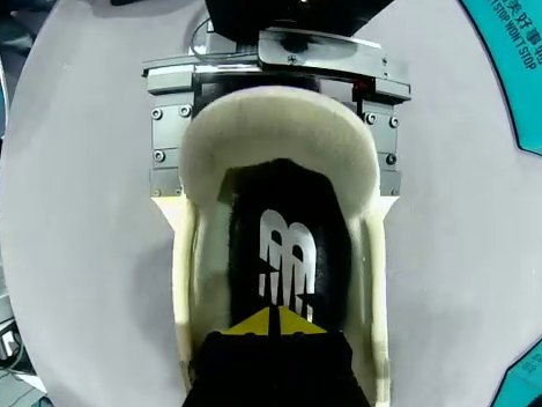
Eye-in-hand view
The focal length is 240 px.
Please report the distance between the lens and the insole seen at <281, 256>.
11.3 cm
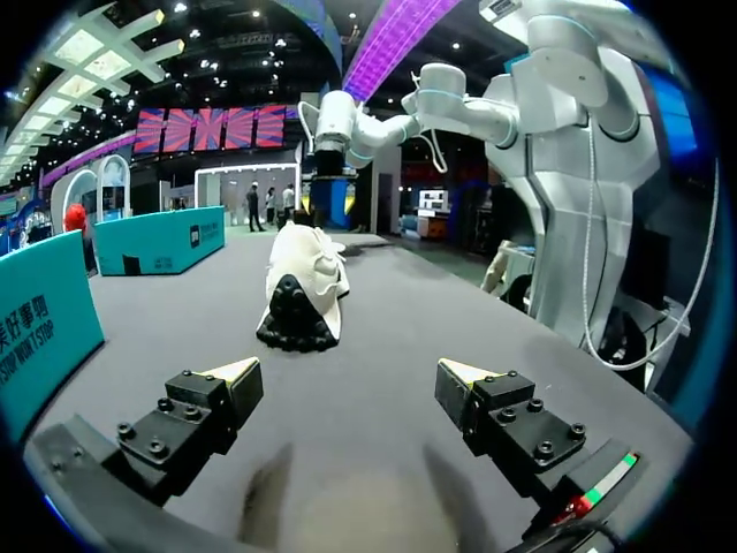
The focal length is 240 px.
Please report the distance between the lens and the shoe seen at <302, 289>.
22.0 cm
